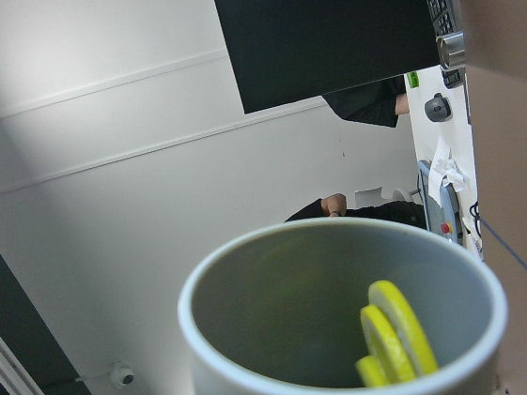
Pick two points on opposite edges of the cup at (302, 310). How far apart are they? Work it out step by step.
True span ≈ 8.6 cm
Edge pixels: (178, 310), (506, 310)
Span in the image = 506 − 178 = 328 px
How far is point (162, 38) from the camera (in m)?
2.507
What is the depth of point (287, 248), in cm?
14.8
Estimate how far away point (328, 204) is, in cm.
204.8
